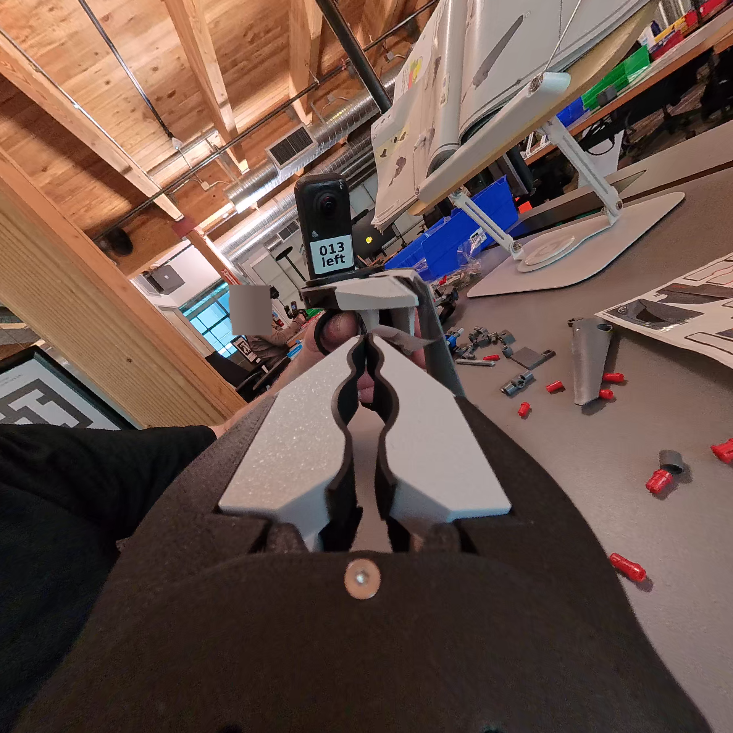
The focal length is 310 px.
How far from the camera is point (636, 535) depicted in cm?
12.5

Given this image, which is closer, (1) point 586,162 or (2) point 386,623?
(2) point 386,623

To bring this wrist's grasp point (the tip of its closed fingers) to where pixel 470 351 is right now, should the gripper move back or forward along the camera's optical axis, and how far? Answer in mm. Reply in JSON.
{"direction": "forward", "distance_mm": 186}

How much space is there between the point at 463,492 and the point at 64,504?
40.8 centimetres

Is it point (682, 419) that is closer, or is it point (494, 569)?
point (494, 569)

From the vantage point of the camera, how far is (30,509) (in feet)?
0.905

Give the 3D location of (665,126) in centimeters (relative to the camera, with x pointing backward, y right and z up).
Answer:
(-306.3, 298.3, 239.4)

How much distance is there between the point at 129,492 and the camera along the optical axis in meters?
0.345

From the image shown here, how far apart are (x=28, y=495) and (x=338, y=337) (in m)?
0.328

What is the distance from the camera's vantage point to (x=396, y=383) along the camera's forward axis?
10.1cm

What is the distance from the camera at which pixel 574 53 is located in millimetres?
250

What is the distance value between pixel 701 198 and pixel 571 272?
0.124 metres

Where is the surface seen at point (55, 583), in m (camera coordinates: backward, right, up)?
(-0.252, -0.254, -0.178)

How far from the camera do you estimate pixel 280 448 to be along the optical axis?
0.252 feet

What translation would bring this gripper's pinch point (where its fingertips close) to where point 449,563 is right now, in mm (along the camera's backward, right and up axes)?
(101, 13, -48)

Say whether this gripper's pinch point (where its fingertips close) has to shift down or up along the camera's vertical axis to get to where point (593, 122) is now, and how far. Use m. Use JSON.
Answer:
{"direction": "up", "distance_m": 1.112}

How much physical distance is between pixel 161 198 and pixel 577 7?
200.37 inches

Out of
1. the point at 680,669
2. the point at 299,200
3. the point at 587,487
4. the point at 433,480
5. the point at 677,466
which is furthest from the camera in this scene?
the point at 299,200

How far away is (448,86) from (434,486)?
479 millimetres

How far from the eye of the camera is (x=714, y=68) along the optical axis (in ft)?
7.882

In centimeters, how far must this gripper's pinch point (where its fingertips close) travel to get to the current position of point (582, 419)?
14.1

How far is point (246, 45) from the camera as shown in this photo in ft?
10.997

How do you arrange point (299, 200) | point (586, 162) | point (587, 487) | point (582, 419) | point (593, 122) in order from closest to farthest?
1. point (587, 487)
2. point (582, 419)
3. point (299, 200)
4. point (586, 162)
5. point (593, 122)

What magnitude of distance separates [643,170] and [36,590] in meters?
0.864

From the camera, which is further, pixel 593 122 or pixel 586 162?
pixel 593 122

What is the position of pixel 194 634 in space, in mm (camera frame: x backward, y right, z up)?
(-43, -24, -38)

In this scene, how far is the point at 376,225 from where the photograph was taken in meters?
0.573
